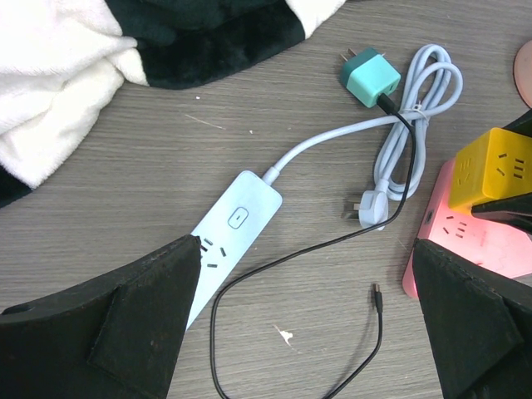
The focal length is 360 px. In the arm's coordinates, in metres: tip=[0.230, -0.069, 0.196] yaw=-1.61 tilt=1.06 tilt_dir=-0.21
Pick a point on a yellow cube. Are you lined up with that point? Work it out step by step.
Yellow cube: at (506, 168)
Spot straight below the gripper: (250, 253)
Gap right in the image ≈ 0.181 m
Gap up in the image ≈ 0.064 m
Image right, in the arm's axes = (cos(yaw), sin(yaw)) = (cos(-1.61), sin(-1.61)) = (-0.039, -0.999)
Image up, in the arm's axes = (-sin(yaw), cos(yaw)) = (0.999, -0.039)
Move = gap right × image right + gap up × image up = 0.181 × (-0.039, -0.999) + 0.064 × (0.999, -0.039) = (0.057, -0.183) m
New position = tip + move = (0.230, -0.069) + (0.057, -0.183) = (0.287, -0.252) m
Length of the move = √(0.057² + (-0.183)²) = 0.192 m
Lined up (within 0.02 m)? 0.192 ≥ 0.02, so no
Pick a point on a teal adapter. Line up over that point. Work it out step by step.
Teal adapter: at (369, 78)
Spot straight below the gripper: (250, 253)
Gap right in the image ≈ 0.102 m
Gap up in the image ≈ 0.163 m
Image right, in the arm's axes = (cos(yaw), sin(yaw)) = (cos(-1.61), sin(-1.61)) = (-0.039, -0.999)
Image up, in the arm's axes = (-sin(yaw), cos(yaw)) = (0.999, -0.039)
Move = gap right × image right + gap up × image up = 0.102 × (-0.039, -0.999) + 0.163 × (0.999, -0.039) = (0.159, -0.108) m
New position = tip + move = (0.230, -0.069) + (0.159, -0.108) = (0.389, -0.177) m
Length of the move = √(0.159² + (-0.108)²) = 0.192 m
Already lined up (within 0.02 m)? 0.192 ≥ 0.02, so no
